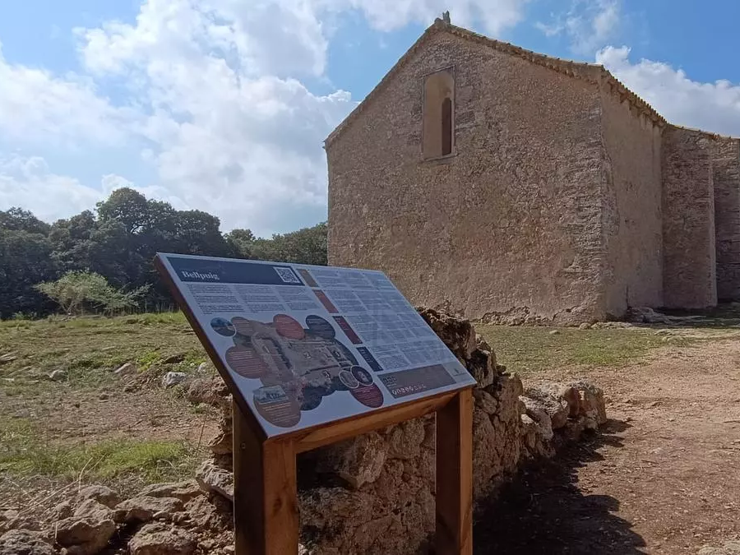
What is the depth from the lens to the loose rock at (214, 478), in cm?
259.2
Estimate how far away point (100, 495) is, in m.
2.740
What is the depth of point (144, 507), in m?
2.580
